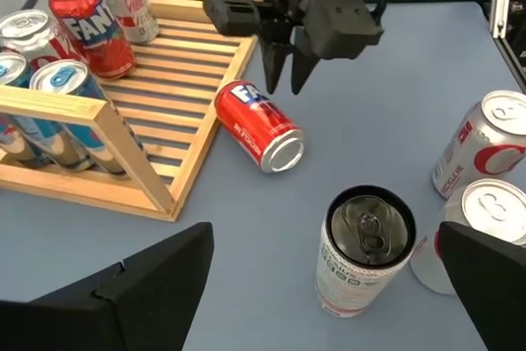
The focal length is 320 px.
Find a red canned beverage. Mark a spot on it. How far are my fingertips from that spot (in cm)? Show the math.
Where the fingertips would meet: at (326, 235), depth ≈ 11.0 cm
Red canned beverage: at (259, 124), depth ≈ 35.0 cm
Forward = object depth − fingertip depth = 35.0 − 11.0 = 24.0 cm
Right of the fingertips ≈ -5.1 cm
Down from the fingertips ≈ -7.9 cm
Total distance = √(forward² + right² + down²) = √(24.0² + (-5.1)² + (-7.9)²) = 25.8 cm
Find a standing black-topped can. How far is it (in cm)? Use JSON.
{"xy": [365, 250], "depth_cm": 19.1}
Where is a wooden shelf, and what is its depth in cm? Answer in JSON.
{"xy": [67, 103], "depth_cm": 22.7}
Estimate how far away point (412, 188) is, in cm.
39.1
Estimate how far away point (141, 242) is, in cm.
34.8
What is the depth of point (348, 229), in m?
0.198
